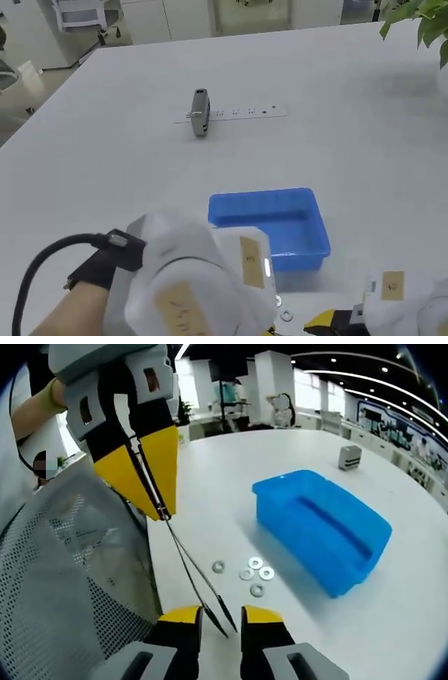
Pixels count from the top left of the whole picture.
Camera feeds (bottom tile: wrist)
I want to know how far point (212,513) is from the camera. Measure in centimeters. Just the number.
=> 25.0
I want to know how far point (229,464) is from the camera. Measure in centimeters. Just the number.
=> 40.4
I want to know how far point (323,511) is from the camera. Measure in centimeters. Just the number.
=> 22.4
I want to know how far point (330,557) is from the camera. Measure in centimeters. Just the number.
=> 11.8
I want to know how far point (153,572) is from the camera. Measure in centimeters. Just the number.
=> 17.3
